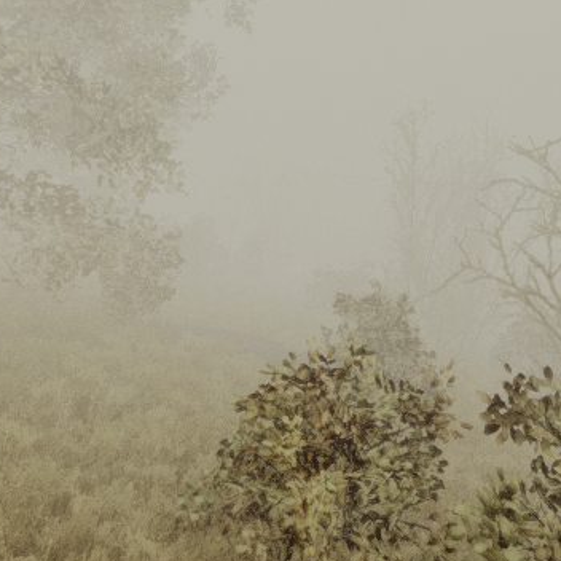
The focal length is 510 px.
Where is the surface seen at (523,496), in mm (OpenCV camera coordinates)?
(2112, 1842, 4338)

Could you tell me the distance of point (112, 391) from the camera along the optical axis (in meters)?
9.00

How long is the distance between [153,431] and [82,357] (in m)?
3.79

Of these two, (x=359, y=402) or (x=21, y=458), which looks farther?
(x=21, y=458)

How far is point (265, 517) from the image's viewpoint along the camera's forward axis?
15.2ft

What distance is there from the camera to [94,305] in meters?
15.2

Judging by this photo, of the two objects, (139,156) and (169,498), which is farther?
(139,156)

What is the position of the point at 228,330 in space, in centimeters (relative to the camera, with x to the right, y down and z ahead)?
(-169, 169, 1914)

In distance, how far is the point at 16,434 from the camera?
20.2 feet

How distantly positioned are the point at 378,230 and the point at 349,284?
30553 millimetres

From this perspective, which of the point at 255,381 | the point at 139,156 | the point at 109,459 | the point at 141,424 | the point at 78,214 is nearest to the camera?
the point at 109,459

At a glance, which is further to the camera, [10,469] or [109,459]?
[109,459]

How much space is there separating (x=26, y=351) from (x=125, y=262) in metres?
5.39

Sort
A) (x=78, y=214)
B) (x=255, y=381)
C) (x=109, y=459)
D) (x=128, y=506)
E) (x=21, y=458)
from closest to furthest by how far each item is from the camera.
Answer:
(x=128, y=506), (x=21, y=458), (x=109, y=459), (x=255, y=381), (x=78, y=214)

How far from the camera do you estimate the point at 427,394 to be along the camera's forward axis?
38.5 ft

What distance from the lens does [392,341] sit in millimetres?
11582

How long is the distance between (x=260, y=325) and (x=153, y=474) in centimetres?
1295

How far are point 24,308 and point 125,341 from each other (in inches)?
145

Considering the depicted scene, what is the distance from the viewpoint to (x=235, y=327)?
19.7 m

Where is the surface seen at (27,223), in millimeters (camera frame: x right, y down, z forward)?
(-4940, -1222, 11085)

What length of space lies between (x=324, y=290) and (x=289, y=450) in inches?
997

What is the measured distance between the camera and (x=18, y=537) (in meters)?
5.09

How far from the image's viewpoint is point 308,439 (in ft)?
13.2
